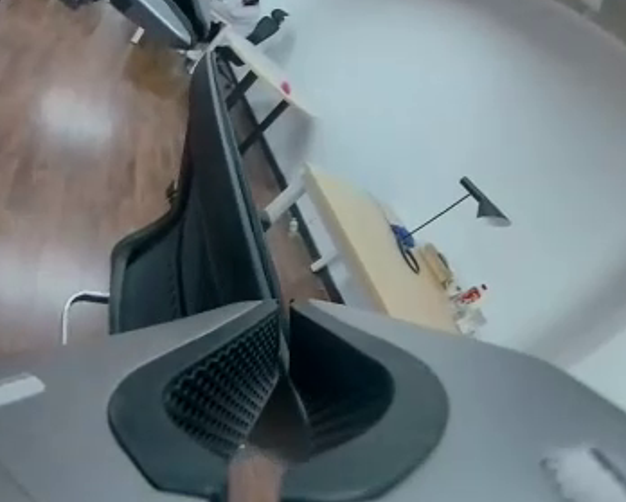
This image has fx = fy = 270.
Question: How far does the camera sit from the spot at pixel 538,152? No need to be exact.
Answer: ~1.3 metres

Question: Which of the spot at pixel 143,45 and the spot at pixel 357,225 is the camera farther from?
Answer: the spot at pixel 143,45

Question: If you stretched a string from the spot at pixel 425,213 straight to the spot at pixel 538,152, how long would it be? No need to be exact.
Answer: ~0.8 metres

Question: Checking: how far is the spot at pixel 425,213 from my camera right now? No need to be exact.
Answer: ~1.8 metres

